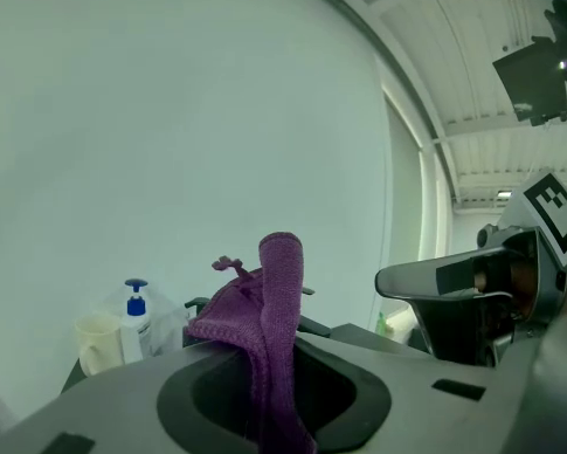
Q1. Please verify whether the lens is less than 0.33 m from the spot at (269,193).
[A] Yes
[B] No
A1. B

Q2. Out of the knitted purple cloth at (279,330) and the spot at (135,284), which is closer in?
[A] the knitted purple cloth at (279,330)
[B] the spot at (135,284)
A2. A

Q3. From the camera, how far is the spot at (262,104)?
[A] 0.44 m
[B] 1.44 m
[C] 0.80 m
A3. A

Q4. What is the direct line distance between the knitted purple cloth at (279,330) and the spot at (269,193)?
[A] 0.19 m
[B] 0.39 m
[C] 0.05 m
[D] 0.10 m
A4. B

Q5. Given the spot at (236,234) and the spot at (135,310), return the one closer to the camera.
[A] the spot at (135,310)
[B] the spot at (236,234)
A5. A

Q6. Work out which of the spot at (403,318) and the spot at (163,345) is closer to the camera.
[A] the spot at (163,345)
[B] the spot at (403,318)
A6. A

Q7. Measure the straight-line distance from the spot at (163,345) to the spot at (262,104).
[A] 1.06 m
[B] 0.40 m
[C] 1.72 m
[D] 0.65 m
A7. D

